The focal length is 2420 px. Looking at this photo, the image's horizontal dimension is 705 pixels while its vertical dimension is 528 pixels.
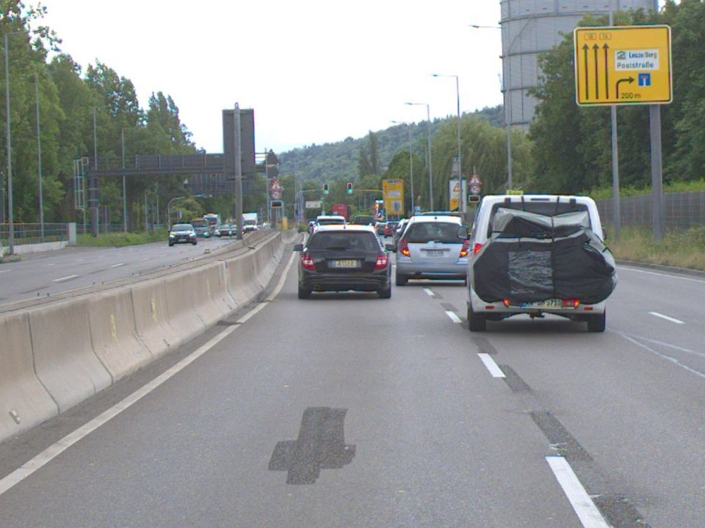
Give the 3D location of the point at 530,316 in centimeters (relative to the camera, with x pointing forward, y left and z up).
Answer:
(3146, -232, -68)

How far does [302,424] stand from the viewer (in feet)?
59.8

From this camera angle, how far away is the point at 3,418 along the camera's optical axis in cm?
1592

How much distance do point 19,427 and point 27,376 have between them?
1258 mm

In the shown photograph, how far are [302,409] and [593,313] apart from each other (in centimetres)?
1191

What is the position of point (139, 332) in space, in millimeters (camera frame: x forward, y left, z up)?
(24338, 2134, -682)

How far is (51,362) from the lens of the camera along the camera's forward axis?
18675mm

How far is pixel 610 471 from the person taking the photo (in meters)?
14.9

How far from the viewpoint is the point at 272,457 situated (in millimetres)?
15734

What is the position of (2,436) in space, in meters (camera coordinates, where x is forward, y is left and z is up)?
(15.61, 2.25, -1.10)

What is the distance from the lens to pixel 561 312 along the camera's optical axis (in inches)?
1211

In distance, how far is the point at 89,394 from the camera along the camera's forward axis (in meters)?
19.5

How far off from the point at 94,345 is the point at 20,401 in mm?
4255

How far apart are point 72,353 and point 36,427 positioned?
2846mm

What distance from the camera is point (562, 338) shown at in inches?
1213

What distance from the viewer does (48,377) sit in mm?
18374
